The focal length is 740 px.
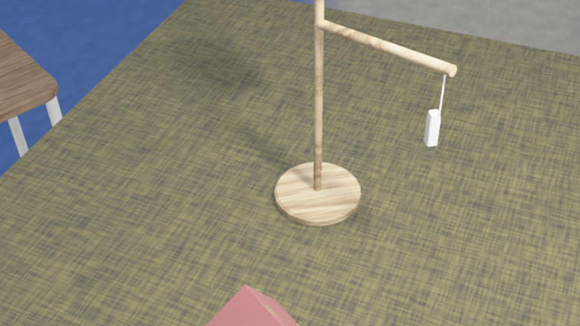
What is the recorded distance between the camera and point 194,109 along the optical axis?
1097 mm

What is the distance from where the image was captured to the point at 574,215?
919 millimetres

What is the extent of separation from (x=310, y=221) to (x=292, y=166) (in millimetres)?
115

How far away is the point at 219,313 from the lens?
597mm

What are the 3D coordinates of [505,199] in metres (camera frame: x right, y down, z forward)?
(0.274, 0.046, 0.943)

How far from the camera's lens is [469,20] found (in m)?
2.733

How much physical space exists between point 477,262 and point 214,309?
12.22 inches

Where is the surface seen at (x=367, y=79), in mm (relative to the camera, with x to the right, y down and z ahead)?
(120, -128, 1146)

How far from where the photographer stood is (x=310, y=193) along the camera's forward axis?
36.88 inches

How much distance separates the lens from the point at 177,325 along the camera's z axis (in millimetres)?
804

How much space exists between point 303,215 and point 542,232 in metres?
0.290

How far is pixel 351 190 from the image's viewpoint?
940mm

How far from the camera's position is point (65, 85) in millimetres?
2473

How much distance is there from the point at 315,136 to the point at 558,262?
0.319 metres

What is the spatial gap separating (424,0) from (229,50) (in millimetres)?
1800

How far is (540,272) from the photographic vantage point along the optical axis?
0.852 metres

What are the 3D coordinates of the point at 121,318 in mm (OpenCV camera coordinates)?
(-187, 172, 813)

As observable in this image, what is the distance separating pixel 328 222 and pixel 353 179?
0.078 meters
